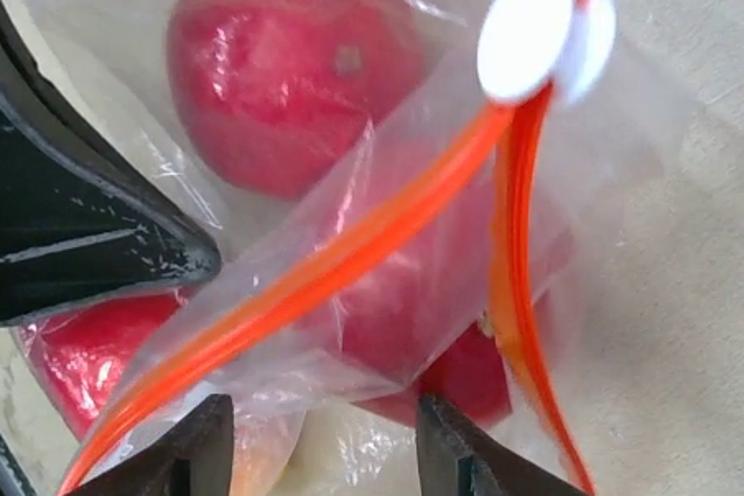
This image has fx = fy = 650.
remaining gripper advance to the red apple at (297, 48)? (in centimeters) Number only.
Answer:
8.2
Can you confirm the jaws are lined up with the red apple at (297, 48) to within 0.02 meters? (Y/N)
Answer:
N
